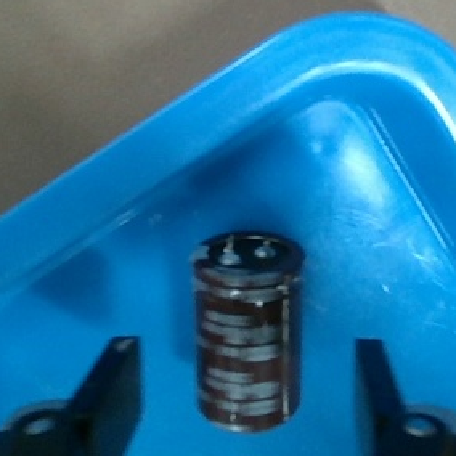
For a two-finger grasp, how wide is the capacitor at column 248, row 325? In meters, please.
about 0.025 m
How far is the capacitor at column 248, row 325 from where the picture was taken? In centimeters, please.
about 14.7 cm
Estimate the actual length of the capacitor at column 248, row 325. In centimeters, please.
about 5.0 cm
